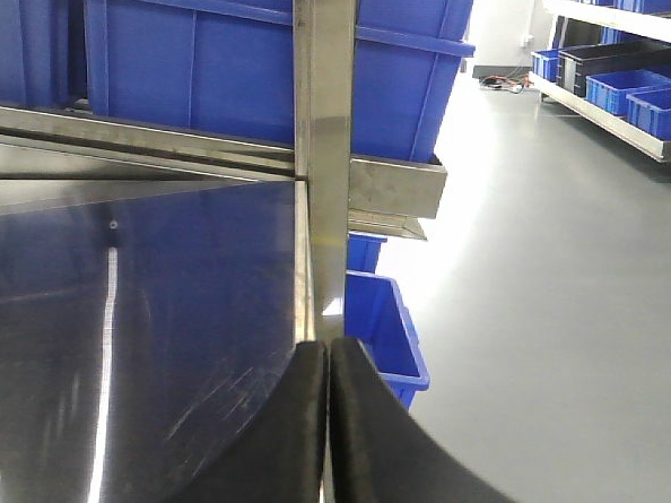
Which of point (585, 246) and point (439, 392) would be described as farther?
point (585, 246)

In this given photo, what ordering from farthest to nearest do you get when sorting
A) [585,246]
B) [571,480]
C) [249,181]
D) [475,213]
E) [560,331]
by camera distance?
[475,213] → [585,246] → [560,331] → [571,480] → [249,181]

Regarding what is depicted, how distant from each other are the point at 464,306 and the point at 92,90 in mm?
1418

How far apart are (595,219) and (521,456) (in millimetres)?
1505

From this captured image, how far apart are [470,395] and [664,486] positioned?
17.87 inches

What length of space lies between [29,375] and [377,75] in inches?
20.57

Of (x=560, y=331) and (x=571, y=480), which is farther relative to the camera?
(x=560, y=331)

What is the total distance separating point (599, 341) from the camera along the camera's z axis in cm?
170.1

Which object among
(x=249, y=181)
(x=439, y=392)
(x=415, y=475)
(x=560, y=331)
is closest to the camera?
(x=415, y=475)

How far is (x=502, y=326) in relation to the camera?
176.1 cm

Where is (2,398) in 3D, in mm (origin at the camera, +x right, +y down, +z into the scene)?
(-186, 82, 314)

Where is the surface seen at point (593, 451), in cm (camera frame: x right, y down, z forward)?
(59.5, 46.2, 132.2)

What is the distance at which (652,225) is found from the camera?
2.446 m

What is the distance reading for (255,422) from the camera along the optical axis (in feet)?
0.278

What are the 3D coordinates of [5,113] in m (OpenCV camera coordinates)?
(-0.380, -0.159, 0.641)

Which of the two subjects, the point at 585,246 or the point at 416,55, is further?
the point at 585,246

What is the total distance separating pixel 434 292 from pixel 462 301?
10.1cm

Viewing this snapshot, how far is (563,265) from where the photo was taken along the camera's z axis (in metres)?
2.118

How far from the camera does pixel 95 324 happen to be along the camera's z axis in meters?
0.382

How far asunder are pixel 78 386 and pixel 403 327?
85.3 centimetres

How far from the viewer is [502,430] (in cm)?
137.8

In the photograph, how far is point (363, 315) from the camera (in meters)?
1.288

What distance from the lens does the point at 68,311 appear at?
0.394 m
